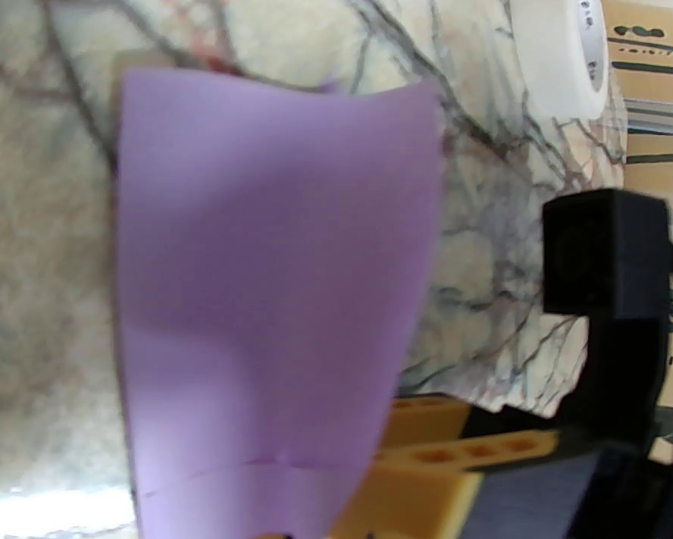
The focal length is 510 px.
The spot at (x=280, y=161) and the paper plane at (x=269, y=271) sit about 0.029 meters from each other.
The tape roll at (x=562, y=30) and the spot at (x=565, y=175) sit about 0.144 meters from each other.
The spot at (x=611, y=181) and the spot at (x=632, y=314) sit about 0.462 meters from each other.
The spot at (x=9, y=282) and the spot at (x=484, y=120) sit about 0.211 meters from each other.
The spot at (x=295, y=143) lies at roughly 0.132 meters from the camera.
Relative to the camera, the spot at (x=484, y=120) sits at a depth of 0.228 meters.
